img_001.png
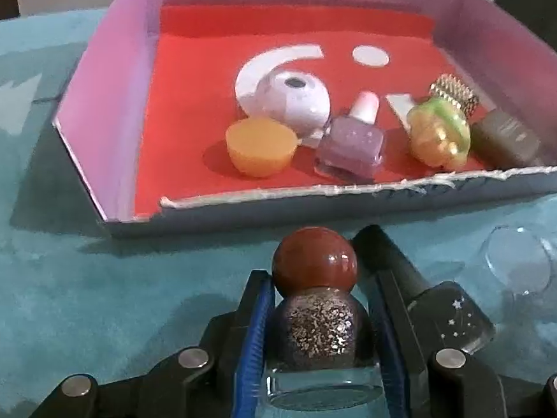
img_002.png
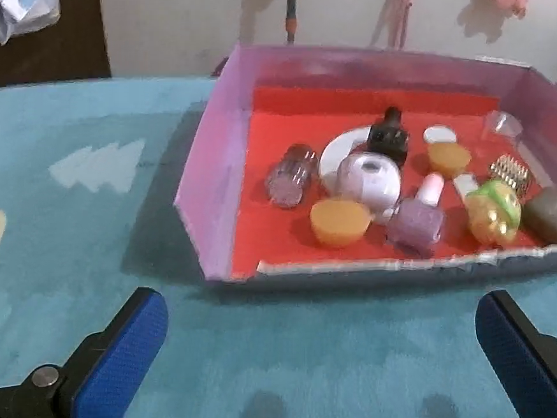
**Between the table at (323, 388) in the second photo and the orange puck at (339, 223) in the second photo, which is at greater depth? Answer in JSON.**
{"estimate": "orange puck"}

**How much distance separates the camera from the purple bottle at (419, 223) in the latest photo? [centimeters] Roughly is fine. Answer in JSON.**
{"estimate_cm": 24}

